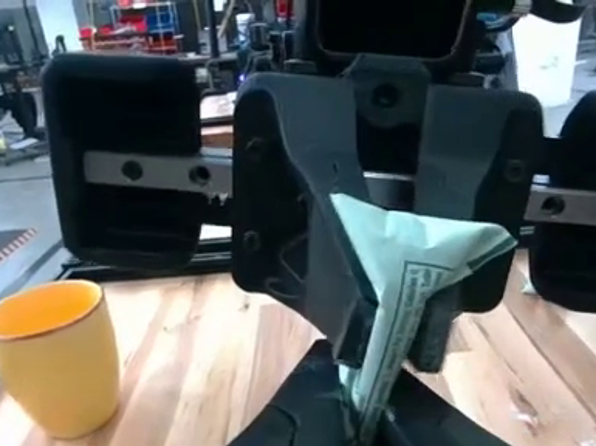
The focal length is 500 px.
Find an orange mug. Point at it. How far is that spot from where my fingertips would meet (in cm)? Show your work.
Where the fingertips would meet: at (352, 371), depth ~ 11.0 cm
Orange mug: at (54, 355), depth ~ 34.6 cm
Forward = object depth - fingertip depth = 34.6 - 11.0 = 23.6 cm
Right of the fingertips ~ -18.4 cm
Down from the fingertips ~ 3.1 cm
Distance = sqrt(forward**2 + right**2 + down**2) = sqrt(23.6**2 + (-18.4)**2 + 3.1**2) = 30.1 cm
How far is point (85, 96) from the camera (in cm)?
13.5
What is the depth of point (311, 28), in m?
0.150
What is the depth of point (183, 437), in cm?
38.1
